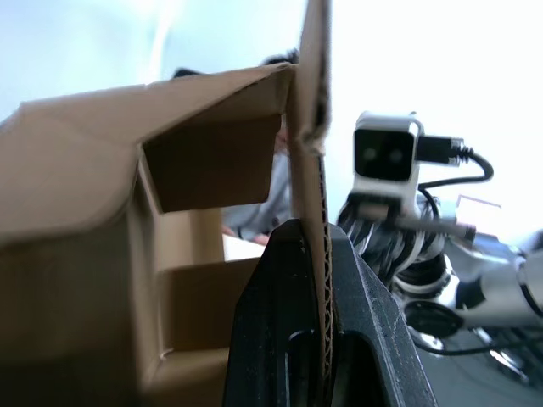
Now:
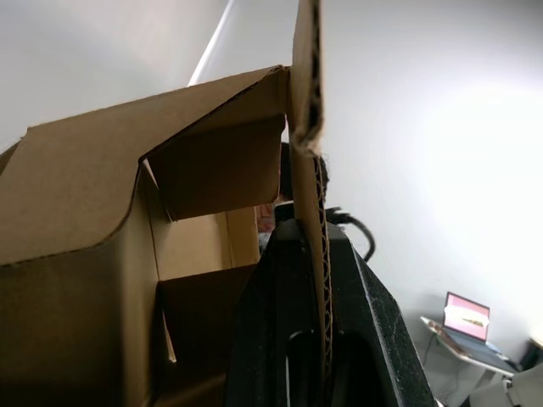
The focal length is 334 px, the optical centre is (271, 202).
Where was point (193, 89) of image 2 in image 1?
on the gripper
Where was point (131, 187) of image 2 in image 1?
on the gripper
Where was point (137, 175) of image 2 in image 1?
on the gripper
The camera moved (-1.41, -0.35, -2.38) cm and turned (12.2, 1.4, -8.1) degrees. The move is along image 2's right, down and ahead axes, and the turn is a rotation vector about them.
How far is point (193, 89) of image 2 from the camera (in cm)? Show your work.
Match in image 1: it moves with the camera, so can't triangulate
Depth: about 7.4 cm
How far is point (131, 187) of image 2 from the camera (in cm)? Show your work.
Match in image 1: it moves with the camera, so can't triangulate
Depth: about 6.2 cm
